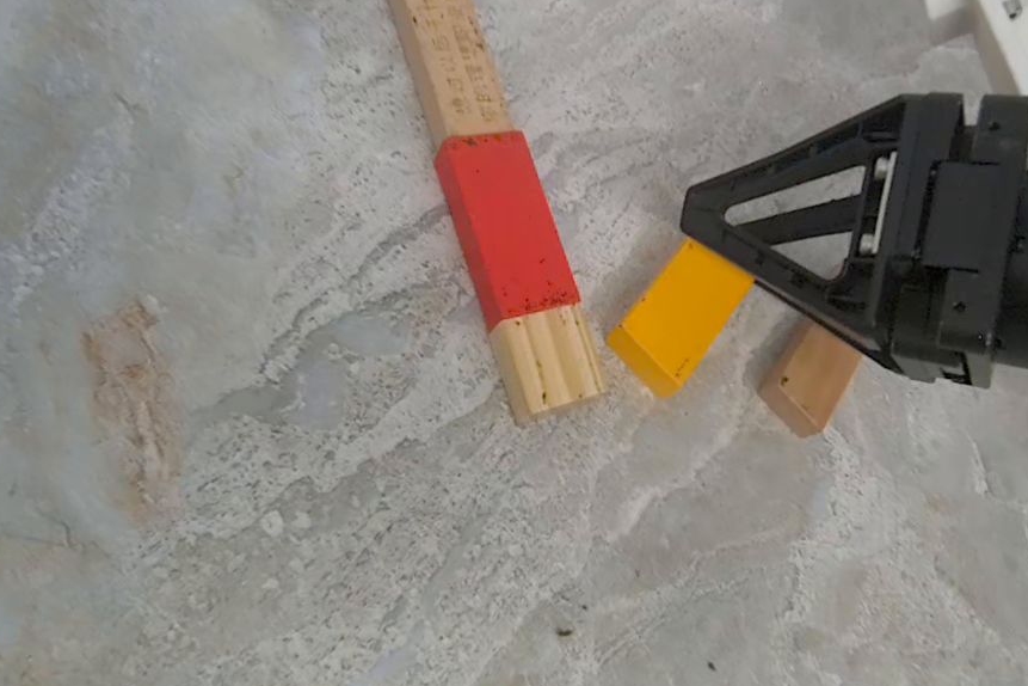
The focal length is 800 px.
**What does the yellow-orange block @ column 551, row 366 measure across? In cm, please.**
I'd say 3 centimeters.

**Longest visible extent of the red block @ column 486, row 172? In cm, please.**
Around 6 centimeters long.

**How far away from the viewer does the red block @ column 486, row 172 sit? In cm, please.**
I'd say 26 centimeters.

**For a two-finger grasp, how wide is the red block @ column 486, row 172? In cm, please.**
Looks like 3 centimeters.

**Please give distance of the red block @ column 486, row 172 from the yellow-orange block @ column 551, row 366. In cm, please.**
Just about 6 centimeters.

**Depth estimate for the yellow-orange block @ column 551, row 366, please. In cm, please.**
Approximately 25 centimeters.

